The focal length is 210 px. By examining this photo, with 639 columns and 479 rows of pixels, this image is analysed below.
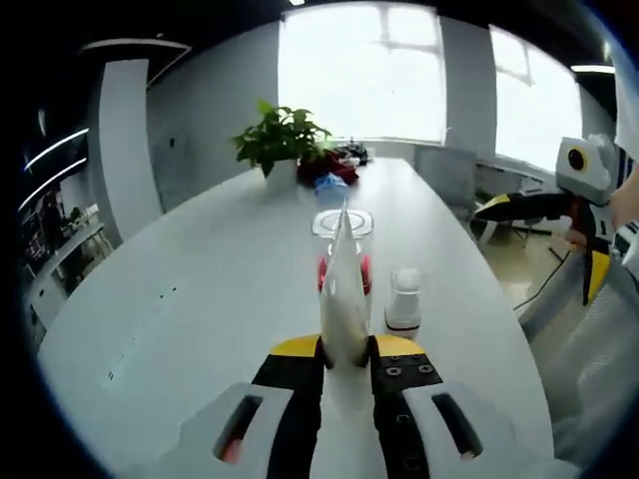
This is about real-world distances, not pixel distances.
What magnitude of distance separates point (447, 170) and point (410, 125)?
944 millimetres

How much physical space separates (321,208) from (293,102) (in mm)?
1831

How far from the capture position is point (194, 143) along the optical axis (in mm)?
1923

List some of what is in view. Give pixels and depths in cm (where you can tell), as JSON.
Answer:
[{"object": "small white jar", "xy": [404, 302], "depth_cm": 14.4}, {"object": "white table", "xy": [180, 299], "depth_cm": 28.5}, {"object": "white tube", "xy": [344, 294], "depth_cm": 8.3}, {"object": "potted plant", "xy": [282, 140], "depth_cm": 65.0}, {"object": "red band", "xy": [366, 274]}]

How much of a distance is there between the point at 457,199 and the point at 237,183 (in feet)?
4.565

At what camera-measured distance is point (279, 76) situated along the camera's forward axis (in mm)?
1602

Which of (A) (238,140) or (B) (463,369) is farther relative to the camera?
(A) (238,140)

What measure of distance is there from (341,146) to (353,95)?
85.4 cm

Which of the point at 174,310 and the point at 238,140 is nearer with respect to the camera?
the point at 174,310

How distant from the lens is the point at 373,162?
138.3 cm

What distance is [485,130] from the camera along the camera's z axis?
1.566 meters

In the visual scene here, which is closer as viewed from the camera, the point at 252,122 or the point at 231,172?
the point at 252,122

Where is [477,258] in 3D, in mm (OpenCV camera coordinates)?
(278, 26, 364)

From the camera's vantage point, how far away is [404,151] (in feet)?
6.234

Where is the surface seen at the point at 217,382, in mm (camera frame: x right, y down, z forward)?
(-141, 157, 173)

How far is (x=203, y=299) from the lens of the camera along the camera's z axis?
29.1cm

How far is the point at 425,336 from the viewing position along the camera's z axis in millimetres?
231

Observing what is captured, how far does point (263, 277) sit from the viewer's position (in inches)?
13.50
